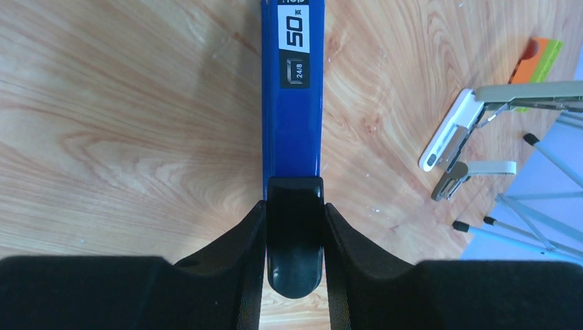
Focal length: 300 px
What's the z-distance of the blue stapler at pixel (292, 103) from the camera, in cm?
12.9

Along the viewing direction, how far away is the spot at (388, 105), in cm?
26.4

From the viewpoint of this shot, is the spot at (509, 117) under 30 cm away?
no

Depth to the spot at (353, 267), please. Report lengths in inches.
2.7

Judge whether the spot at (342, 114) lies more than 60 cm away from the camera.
no

